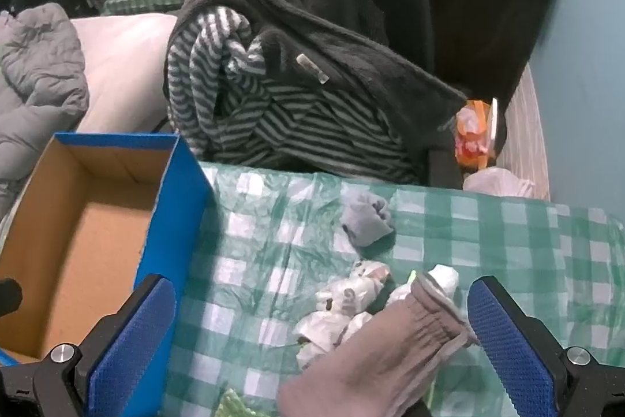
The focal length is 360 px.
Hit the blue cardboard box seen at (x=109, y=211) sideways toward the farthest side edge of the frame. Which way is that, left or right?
right
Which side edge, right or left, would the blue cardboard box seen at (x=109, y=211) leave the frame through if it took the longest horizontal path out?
right
